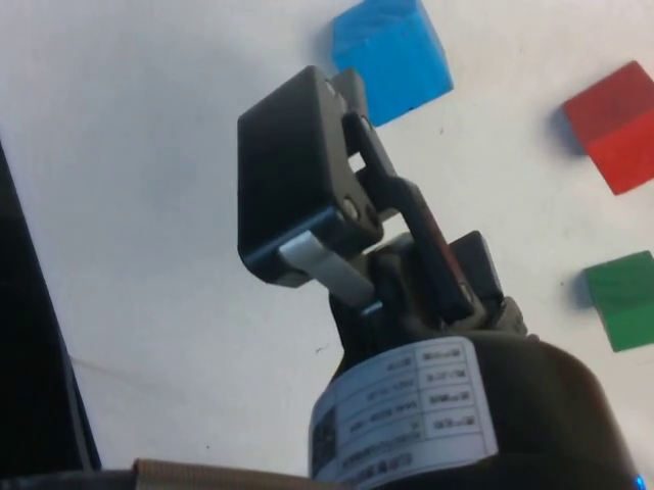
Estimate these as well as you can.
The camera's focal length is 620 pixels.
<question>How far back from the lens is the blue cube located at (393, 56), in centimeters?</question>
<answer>32.5 cm</answer>
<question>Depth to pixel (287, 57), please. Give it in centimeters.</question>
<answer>38.1 cm</answer>
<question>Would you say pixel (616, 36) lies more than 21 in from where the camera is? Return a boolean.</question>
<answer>false</answer>
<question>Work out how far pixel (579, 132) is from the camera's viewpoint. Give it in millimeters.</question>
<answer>375 mm</answer>
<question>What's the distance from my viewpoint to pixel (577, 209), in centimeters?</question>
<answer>45.7 cm</answer>
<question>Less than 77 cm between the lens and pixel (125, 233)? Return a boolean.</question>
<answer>true</answer>
